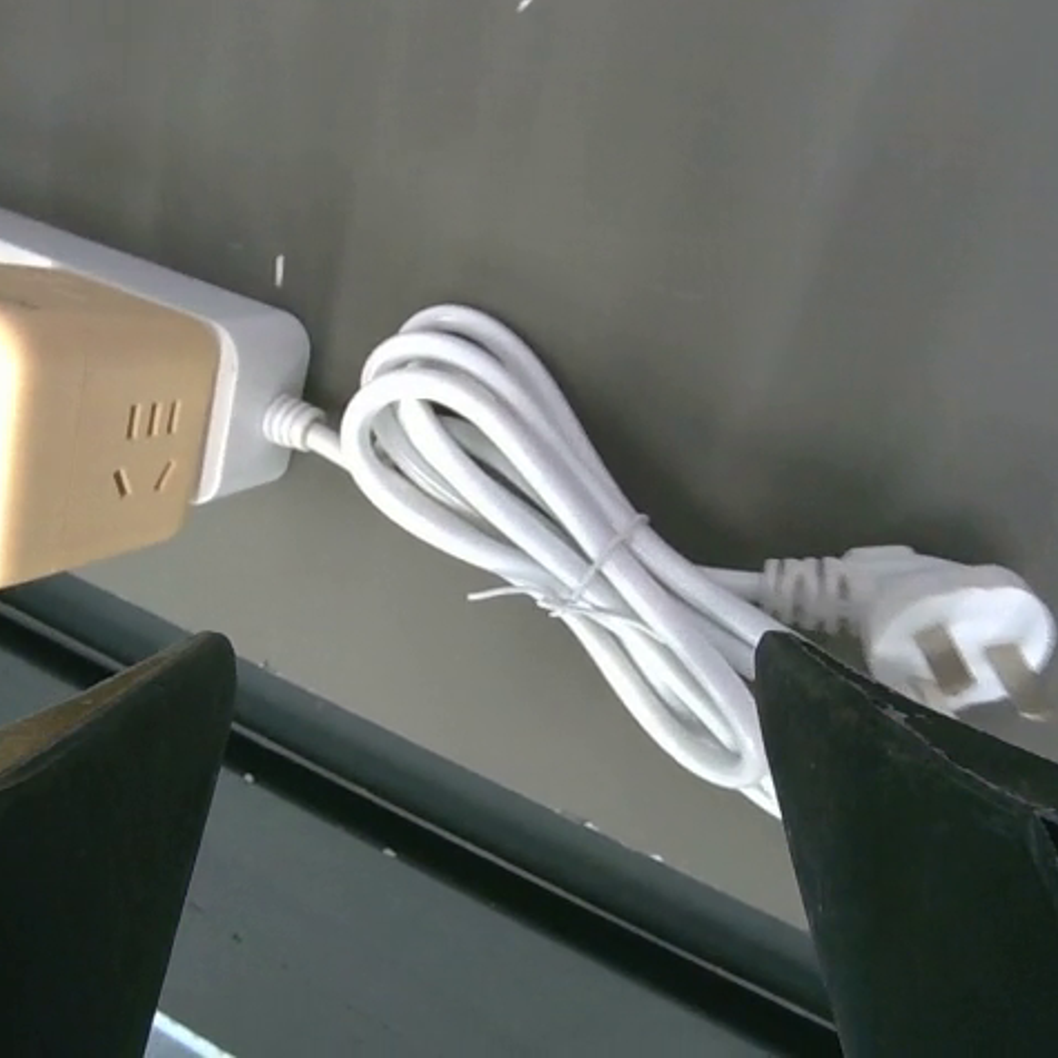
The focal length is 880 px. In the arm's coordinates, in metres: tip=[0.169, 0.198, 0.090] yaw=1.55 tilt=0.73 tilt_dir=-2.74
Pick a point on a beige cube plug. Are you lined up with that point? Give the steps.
Beige cube plug: at (7, 417)
Going straight down, the gripper lands at: (571, 578)
Error right in the image: about -0.090 m
Error up in the image: about 0.037 m
Image right, in the arm's axes = (cos(yaw), sin(yaw)) = (cos(1.55), sin(1.55)) = (0.021, 1.000)
Image up, in the arm's axes = (-sin(yaw), cos(yaw)) = (-1.000, 0.021)
Move = error right * image right + error up * image up = -0.090 * (0.021, 1.000) + 0.037 * (-1.000, 0.021) = (-0.039, -0.089) m
Goal = tip + move = (0.169, 0.198) + (-0.039, -0.089) = (0.130, 0.109) m
Length of the move = sqrt((-0.039)^2 + (-0.089)^2) = 0.097 m
Lined up (within 0.02 m)? 0.097 >= 0.02, so no
